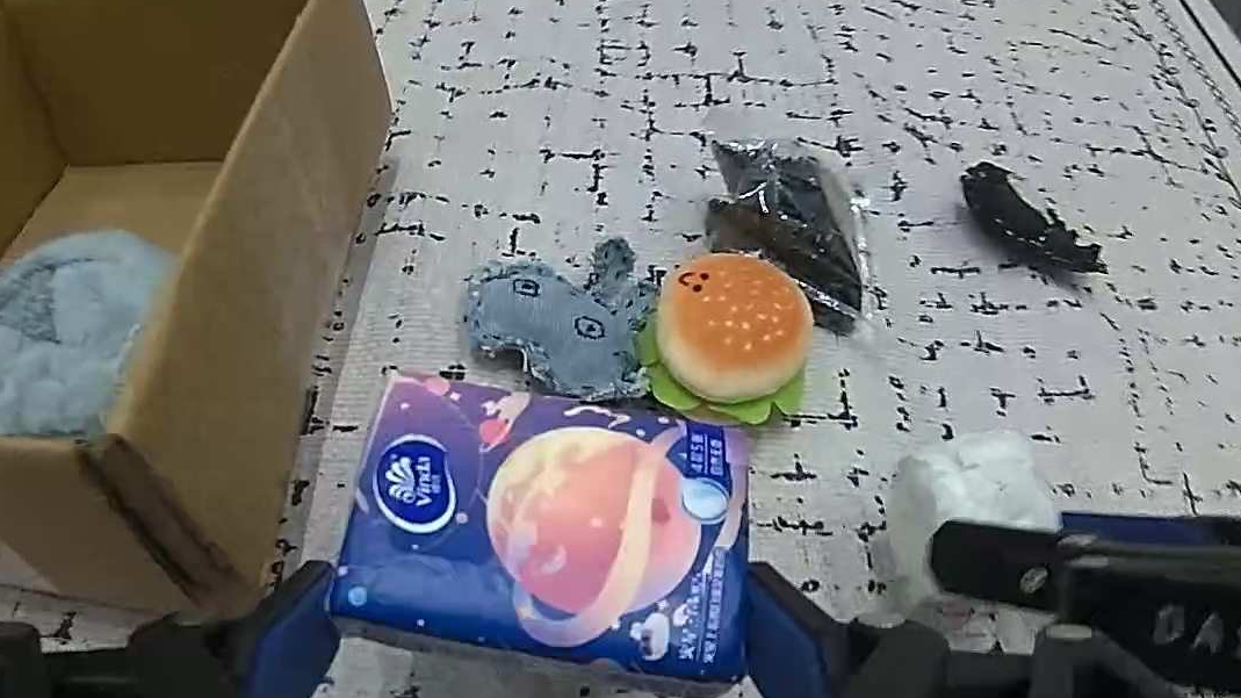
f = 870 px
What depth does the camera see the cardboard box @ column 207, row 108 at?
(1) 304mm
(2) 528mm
(1)
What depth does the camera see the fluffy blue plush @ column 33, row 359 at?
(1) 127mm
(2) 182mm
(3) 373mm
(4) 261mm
(2)
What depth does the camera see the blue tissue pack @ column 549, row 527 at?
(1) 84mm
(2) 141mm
(2)
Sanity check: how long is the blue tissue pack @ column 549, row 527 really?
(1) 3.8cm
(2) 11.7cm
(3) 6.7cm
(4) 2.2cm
(3)
